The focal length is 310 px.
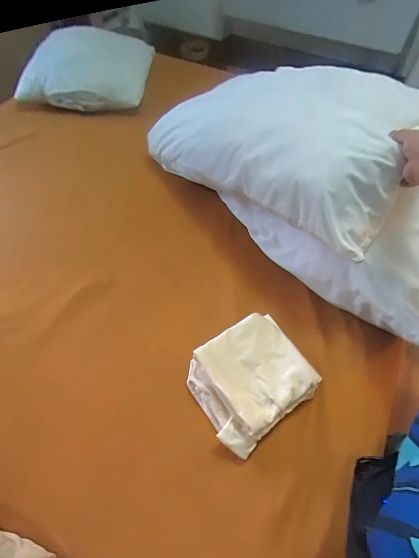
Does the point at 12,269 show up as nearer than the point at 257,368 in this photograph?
No

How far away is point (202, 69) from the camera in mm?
1220

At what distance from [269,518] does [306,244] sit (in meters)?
0.50

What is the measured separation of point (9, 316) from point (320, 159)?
2.415 feet

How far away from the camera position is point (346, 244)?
0.54m

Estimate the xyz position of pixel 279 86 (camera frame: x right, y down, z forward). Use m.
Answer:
(0.138, -0.376, 0.613)

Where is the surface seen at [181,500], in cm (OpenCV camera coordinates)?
(-4.6, 36.4, 50.0)

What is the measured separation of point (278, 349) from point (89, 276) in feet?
1.51

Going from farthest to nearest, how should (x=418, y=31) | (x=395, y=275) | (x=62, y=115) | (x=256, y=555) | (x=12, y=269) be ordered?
(x=418, y=31) > (x=62, y=115) > (x=12, y=269) > (x=395, y=275) > (x=256, y=555)

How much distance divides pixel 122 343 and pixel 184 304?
0.19 m

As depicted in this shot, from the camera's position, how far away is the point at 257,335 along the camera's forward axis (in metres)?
0.60

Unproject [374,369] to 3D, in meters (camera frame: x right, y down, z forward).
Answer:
(0.343, 0.189, 0.632)

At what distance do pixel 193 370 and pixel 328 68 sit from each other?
67.1 cm

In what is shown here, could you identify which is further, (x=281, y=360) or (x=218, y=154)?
(x=218, y=154)

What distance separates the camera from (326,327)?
0.67m

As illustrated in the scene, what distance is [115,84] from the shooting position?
1105mm

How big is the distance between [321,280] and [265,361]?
21.2 cm

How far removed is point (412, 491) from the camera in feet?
0.64

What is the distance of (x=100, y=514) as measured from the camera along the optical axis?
51.1 centimetres

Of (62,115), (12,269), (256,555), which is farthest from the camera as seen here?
(62,115)

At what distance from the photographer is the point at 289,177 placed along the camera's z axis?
590 millimetres

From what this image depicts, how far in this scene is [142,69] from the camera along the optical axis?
107.1 cm

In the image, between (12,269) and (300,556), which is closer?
(300,556)
